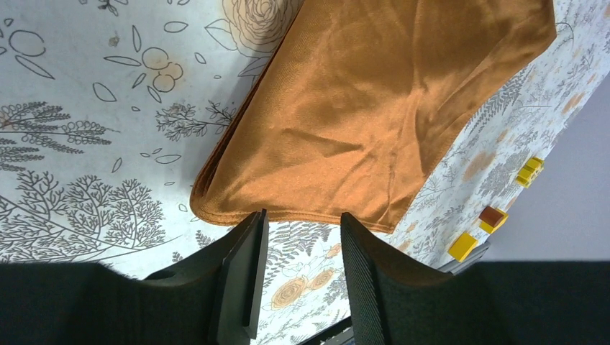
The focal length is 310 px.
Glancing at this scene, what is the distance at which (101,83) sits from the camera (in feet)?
0.366

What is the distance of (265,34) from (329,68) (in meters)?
0.041

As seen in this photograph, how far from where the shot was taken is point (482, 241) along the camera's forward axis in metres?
0.729

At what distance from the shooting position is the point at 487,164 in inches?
17.11

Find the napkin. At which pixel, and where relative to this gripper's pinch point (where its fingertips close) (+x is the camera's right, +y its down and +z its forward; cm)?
(360, 108), offset (3.6, -6.1, 4.3)

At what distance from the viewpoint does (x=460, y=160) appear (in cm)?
36.3

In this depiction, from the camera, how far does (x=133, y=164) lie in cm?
13.5

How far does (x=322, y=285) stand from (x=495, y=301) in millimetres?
307

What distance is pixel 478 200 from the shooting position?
1.664 ft

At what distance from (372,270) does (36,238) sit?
139 millimetres

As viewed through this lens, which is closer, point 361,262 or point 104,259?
point 361,262

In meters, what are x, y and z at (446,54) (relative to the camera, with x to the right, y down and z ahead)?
(0.099, -0.086, 0.217)

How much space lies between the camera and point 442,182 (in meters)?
0.366

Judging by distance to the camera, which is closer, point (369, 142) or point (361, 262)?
point (361, 262)

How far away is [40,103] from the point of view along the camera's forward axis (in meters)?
0.105

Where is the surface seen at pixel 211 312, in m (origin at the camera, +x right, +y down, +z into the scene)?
(-0.019, 0.028, 0.063)

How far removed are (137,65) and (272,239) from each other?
0.147 m

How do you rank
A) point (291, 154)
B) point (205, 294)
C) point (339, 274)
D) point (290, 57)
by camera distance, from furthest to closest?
point (339, 274)
point (291, 154)
point (290, 57)
point (205, 294)
